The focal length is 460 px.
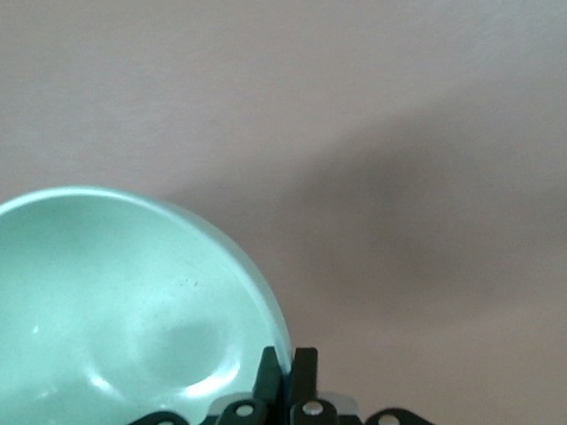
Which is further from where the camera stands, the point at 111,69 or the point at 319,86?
the point at 111,69

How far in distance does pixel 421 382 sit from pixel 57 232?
0.251 m

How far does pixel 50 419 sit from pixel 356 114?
21.2cm

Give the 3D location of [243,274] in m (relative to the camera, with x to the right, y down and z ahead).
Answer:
(-0.012, 0.019, 0.142)

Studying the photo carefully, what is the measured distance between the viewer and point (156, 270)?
0.604 ft

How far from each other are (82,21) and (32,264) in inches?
7.65

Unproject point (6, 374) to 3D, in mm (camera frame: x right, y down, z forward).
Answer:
(-101, 59, 177)

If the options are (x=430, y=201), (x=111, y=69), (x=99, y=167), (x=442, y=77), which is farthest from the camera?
(x=99, y=167)

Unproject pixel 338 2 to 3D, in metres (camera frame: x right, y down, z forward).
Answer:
(0.032, -0.121, 0.260)

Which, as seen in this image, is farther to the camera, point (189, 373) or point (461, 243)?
point (461, 243)

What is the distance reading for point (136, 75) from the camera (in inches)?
11.89

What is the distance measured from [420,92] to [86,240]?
193 mm

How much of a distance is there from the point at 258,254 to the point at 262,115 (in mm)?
93

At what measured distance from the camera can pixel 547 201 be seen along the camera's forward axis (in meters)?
0.260

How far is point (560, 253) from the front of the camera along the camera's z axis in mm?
266

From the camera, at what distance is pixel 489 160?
262 mm

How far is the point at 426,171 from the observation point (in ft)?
0.897

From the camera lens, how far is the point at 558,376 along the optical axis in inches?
11.29

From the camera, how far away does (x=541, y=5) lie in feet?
0.767

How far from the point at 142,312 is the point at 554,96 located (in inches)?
9.44

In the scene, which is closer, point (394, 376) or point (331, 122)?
point (331, 122)

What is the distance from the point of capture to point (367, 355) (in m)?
0.317

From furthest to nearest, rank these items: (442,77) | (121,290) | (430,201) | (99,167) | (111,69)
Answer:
(99,167)
(111,69)
(430,201)
(442,77)
(121,290)
